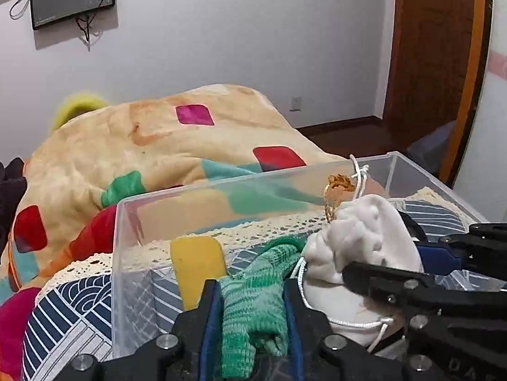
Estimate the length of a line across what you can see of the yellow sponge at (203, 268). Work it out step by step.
Actual size ≈ 3.5 cm
Endpoints: (175, 275), (225, 263)
Apparent size = √((225 − 175)² + (275 − 263)²) = 51 px
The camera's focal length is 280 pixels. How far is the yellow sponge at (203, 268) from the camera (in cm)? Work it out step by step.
Distance from the camera = focal length × actual size ÷ apparent size = 280 × 3.5 ÷ 51 = 19.2 cm
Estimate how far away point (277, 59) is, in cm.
147.2
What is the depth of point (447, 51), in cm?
128.0
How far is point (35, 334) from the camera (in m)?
0.170
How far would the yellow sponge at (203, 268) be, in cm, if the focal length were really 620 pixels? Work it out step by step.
Distance from the camera = focal length × actual size ÷ apparent size = 620 × 3.5 ÷ 51 = 42.5 cm
